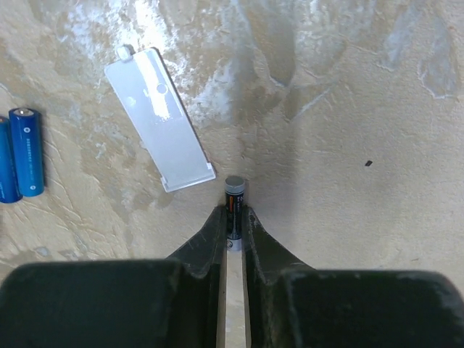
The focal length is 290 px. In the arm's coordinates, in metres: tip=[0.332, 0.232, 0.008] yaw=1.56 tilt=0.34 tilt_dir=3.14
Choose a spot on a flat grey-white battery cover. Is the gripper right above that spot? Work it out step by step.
Flat grey-white battery cover: pixel (159, 119)
Going straight down, the gripper lands at: (235, 212)
Gap right in the picture ≈ -0.033 m
Gap up in the picture ≈ 0.050 m
Picture right, in the arm's axes = (cos(yaw), sin(yaw)) = (cos(1.56), sin(1.56)) = (0.011, 1.000)
Picture up, in the arm's axes = (-sin(yaw), cos(yaw)) = (-1.000, 0.011)
Move = gap right * picture right + gap up * picture up = -0.033 * (0.011, 1.000) + 0.050 * (-1.000, 0.011) = (-0.050, -0.032) m
New position = tip + move = (0.332, 0.232) + (-0.050, -0.032) = (0.282, 0.200) m
Length of the move = sqrt((-0.050)^2 + (-0.032)^2) = 0.059 m
Lined up (within 0.02 m)? 0.059 >= 0.02, so no
